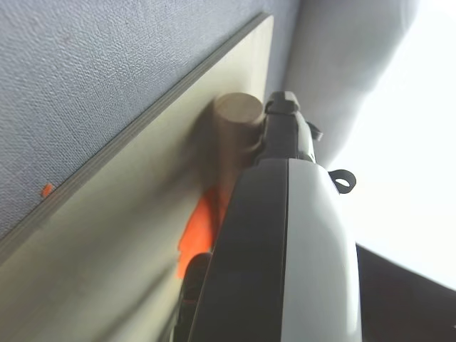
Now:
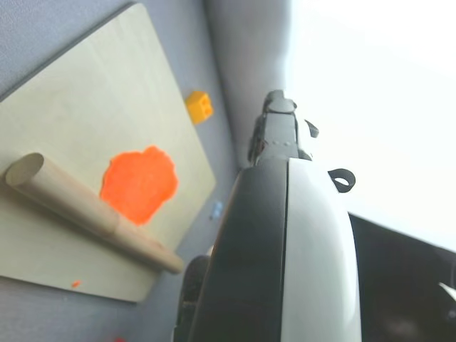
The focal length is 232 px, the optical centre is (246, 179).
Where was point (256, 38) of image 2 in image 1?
[344, 74]
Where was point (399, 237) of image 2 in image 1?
[409, 275]
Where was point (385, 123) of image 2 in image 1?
[441, 174]
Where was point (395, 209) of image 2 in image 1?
[415, 250]
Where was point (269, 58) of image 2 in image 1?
[350, 95]
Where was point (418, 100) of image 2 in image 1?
out of view
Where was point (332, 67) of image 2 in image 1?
[411, 115]
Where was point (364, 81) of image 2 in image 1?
[438, 133]
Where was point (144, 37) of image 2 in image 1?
[264, 58]
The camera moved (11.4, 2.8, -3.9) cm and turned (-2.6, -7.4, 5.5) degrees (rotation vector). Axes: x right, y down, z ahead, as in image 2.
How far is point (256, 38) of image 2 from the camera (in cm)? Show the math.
In image 1: (344, 74)
Lens distortion: small
Without the rotation = (344, 74) rotated by (2.6, 7.4, -5.5) degrees = (372, 42)
Shift in x = 372 - 256 = 116 px
Pixels from centre = 372 - 246 = 126 px
Depth = (focal length * move right - pixels from centre * move ahead) / shift = (232 * 11.4 - 126 * (-3.9)) / 116 = (2644.8 - (-491.4)) / 116 = 3136.2 / 116 = 27.0 cm
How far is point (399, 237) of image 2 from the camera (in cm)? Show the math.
In image 1: (409, 275)
Lens distortion: too large to triangulate
Depth: about 51.9 cm
